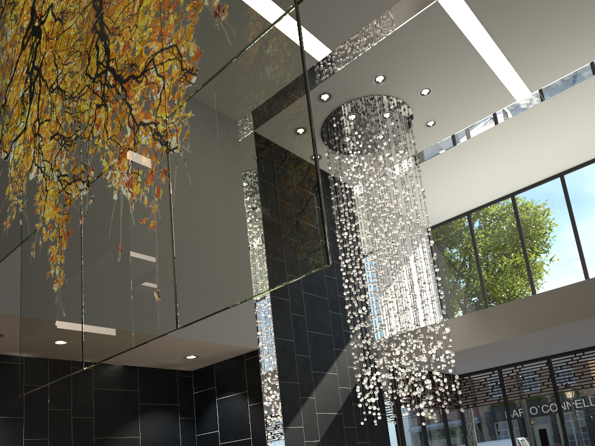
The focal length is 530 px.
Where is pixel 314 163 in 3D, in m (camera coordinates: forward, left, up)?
(1.04, -0.03, 0.11)

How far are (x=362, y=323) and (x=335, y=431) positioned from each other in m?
1.59

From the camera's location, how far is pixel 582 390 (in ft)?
27.2

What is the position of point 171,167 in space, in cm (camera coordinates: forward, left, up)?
(137, 31, 13)

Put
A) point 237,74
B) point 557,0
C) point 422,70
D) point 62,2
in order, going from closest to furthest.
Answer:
point 237,74, point 62,2, point 557,0, point 422,70

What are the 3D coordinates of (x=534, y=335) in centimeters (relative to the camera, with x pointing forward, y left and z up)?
(712, -328, -153)

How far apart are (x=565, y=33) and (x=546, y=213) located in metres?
3.71

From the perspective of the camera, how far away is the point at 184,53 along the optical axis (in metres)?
1.46

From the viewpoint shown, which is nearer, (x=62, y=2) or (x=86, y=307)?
(x=86, y=307)

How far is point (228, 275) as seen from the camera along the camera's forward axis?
112cm

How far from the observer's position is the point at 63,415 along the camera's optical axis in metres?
5.38

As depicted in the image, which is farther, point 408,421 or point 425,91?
point 408,421

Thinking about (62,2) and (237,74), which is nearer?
(237,74)

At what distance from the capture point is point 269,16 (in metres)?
1.25

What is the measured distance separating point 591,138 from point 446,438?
17.8 feet

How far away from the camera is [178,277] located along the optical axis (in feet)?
4.08

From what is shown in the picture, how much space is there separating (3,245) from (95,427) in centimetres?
427

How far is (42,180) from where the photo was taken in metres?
1.93

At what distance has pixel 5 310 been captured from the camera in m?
4.20

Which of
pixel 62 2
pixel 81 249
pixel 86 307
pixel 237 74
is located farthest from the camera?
pixel 62 2

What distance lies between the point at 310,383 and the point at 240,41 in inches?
231

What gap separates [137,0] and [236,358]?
5.18 m

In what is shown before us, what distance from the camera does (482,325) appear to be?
740 centimetres
